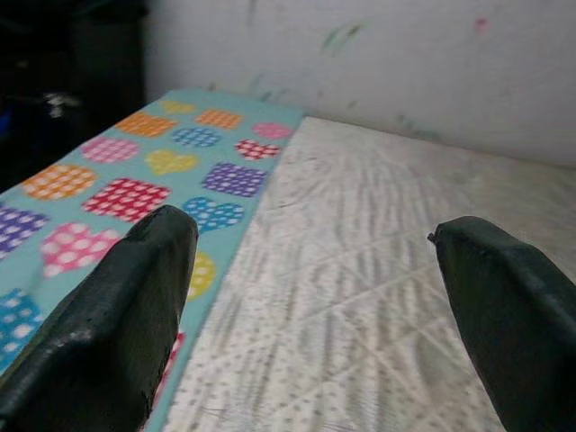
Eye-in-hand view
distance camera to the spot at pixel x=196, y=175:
87.5 centimetres
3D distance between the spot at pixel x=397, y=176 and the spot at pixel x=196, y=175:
55.4 centimetres
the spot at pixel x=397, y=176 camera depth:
103.8 centimetres
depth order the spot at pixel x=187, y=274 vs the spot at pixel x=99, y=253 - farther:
the spot at pixel x=99, y=253
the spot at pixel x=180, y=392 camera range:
43.7 centimetres
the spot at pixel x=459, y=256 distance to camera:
8.9 centimetres
